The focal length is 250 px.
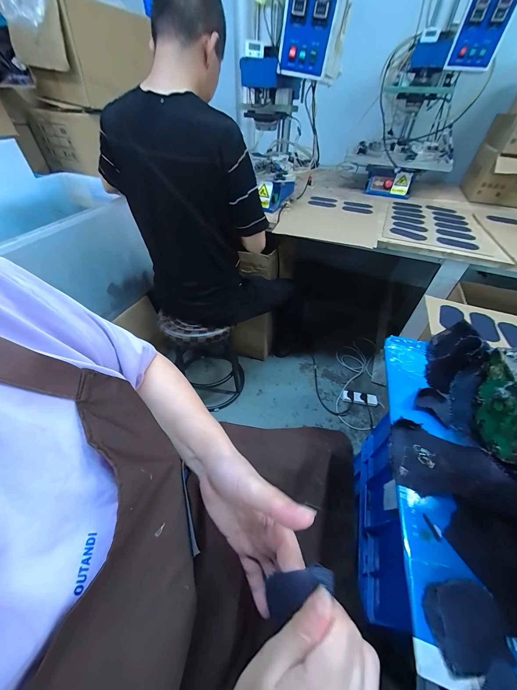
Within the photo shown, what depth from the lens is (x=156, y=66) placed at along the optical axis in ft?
1.832

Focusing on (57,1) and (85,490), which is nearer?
(85,490)

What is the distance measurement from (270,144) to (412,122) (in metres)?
0.758

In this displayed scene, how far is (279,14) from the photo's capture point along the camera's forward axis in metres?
0.755

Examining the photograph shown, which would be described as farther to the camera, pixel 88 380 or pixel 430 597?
pixel 430 597

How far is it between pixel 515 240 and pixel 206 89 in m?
1.269

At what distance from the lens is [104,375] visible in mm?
227

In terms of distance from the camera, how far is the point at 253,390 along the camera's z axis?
4.273ft

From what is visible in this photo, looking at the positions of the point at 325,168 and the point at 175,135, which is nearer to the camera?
the point at 175,135

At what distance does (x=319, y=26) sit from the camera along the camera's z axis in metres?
0.744

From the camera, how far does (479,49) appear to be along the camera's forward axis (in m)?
0.967

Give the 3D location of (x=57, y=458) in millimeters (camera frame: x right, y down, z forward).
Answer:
(-130, 73, 162)

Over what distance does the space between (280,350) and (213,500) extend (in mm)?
1304

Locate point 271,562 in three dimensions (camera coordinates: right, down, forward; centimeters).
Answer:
(1.2, 20.4, 23.5)

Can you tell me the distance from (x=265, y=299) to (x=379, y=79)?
1253 mm

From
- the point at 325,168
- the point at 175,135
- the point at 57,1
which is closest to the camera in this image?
the point at 175,135

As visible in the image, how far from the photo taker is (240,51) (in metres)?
1.297

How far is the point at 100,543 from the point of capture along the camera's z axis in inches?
6.33

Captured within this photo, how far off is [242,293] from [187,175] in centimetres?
37.0

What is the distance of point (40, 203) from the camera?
45.28 inches

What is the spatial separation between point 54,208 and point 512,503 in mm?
1721

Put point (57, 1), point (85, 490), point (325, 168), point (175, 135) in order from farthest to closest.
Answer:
point (325, 168) > point (57, 1) > point (175, 135) > point (85, 490)

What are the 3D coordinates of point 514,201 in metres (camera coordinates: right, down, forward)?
(1.207, -0.676, 1.180)
